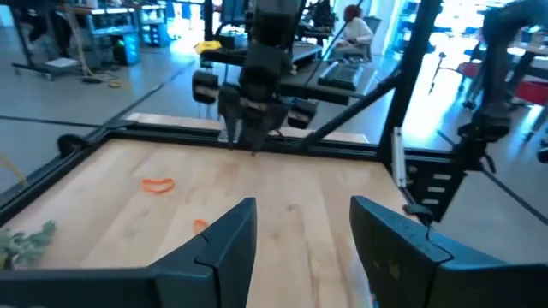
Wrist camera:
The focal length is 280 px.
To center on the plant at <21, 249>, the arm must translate left.
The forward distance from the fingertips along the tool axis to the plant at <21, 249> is 19.6 cm.
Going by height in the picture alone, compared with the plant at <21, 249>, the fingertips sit higher.
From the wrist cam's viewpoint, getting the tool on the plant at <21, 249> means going down.
